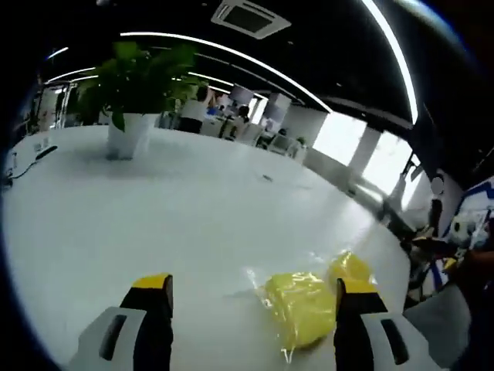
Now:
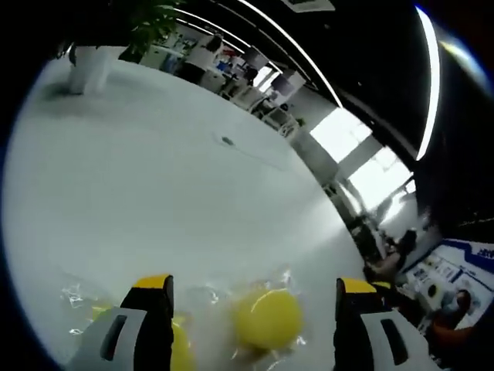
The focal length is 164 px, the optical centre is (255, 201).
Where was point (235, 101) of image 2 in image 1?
[239, 141]
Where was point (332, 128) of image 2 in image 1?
[331, 135]
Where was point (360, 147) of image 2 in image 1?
[362, 142]
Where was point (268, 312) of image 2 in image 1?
[348, 263]
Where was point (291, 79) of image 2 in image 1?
[278, 103]
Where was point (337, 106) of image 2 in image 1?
[327, 112]
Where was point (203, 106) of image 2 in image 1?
[231, 154]
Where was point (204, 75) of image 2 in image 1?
[203, 124]
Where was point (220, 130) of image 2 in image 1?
[256, 171]
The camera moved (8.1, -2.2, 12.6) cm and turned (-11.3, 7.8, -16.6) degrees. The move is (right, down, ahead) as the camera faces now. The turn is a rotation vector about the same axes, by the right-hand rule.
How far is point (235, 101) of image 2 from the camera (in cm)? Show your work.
In image 1: (239, 141)
Lens distortion: too large to triangulate
Depth by eye: about 223.3 cm
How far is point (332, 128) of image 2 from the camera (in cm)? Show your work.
In image 1: (331, 135)
Lens distortion: too large to triangulate
Depth by eye: about 449.3 cm
